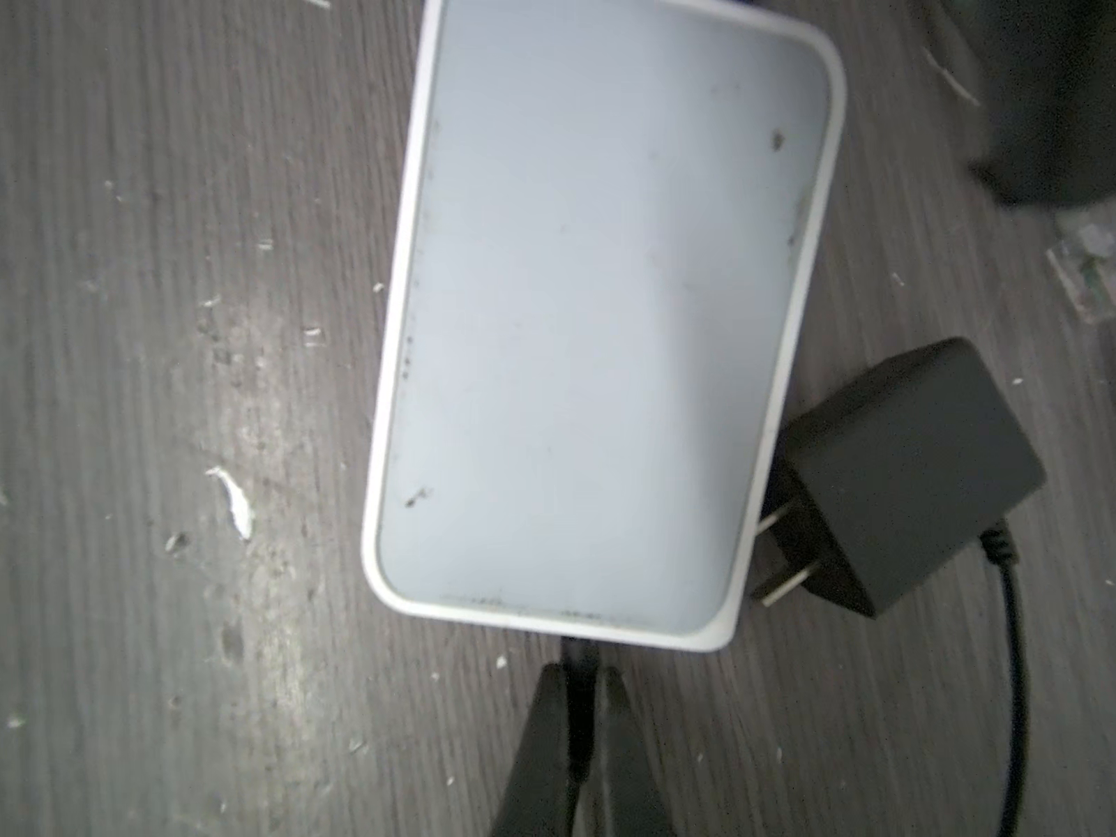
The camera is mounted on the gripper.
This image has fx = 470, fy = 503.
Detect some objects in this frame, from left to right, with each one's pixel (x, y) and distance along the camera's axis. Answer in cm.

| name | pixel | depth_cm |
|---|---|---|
| white rectangular device | [611, 212] | 8.5 |
| black plastic object | [907, 465] | 9.5 |

